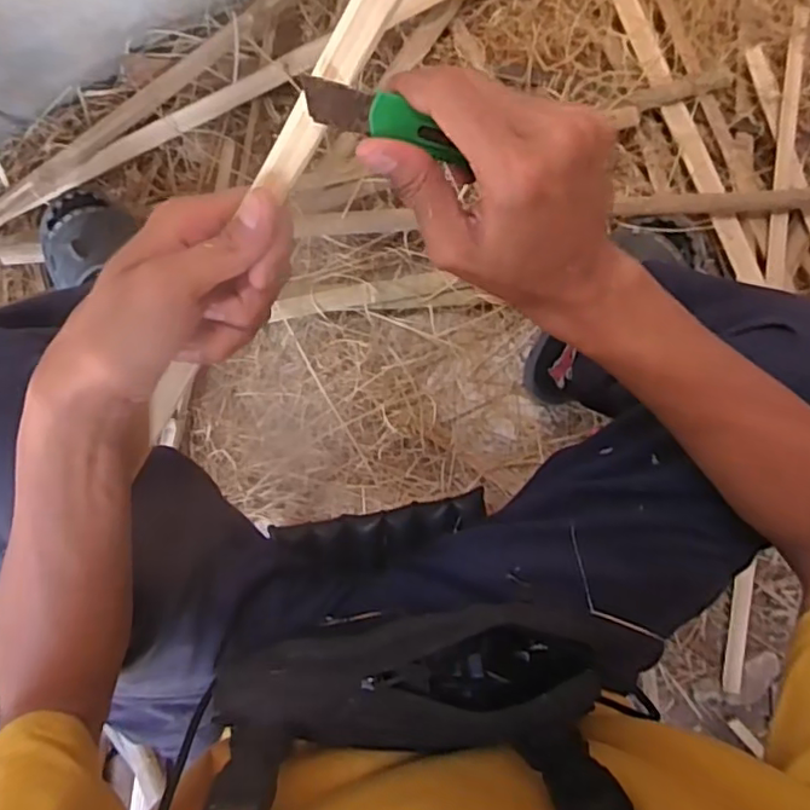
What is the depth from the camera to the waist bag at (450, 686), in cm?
41.9
